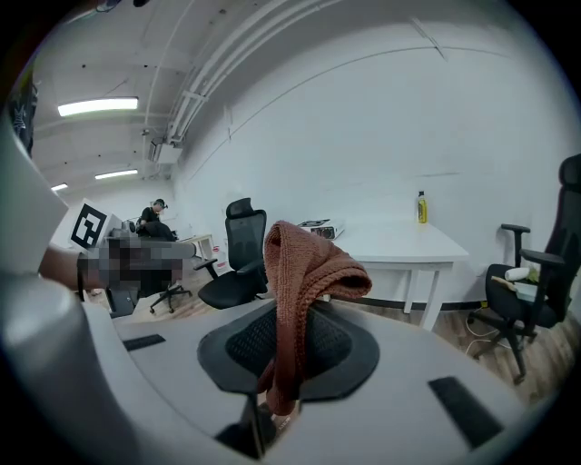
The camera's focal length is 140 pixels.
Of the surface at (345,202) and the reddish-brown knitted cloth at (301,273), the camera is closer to the reddish-brown knitted cloth at (301,273).
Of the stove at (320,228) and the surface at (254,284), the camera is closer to the stove at (320,228).
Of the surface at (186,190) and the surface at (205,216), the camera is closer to the surface at (205,216).
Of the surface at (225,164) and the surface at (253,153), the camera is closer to the surface at (253,153).
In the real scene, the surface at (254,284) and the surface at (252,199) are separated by 1.08 m, point to point.
